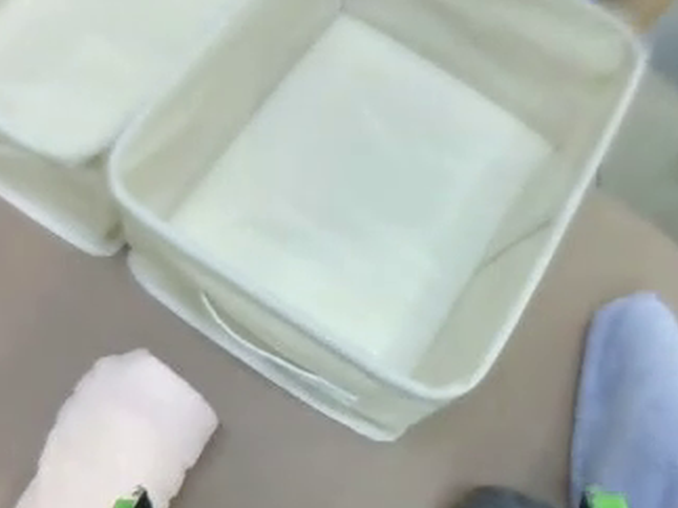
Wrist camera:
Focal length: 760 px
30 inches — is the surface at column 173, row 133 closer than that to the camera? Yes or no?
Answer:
Yes.
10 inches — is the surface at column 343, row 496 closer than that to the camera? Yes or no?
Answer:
No.
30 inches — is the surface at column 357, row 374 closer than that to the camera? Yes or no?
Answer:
Yes.
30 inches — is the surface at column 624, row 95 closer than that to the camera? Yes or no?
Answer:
Yes.
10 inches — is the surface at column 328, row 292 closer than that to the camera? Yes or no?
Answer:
No.
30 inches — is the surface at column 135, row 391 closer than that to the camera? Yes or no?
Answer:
Yes.
